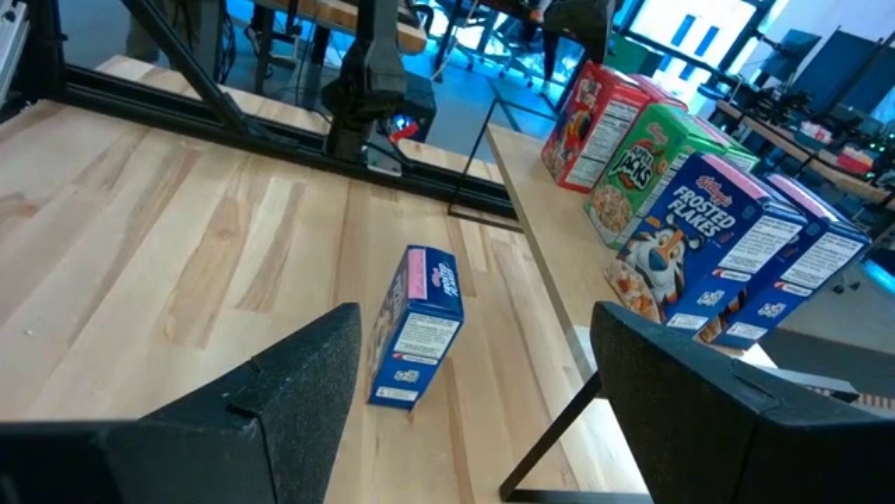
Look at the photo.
### Is the blue box at pixel 417,325 further left than the gripper is? Reply YES or NO.
YES

### How far away along the pointing direction is the blue box at pixel 417,325 from the gripper fingertips? Use a full sentence.
For the fingertips to be even with the blue box at pixel 417,325, the arm must advance 18.7 cm.

### Compute the up-down displacement of the blue box at pixel 417,325 from the gripper's pointing axis in the gripper's frame. Use a full sentence.
In end-effector coordinates, the vertical delta from the gripper's pointing axis to the blue box at pixel 417,325 is 10.9 cm down.

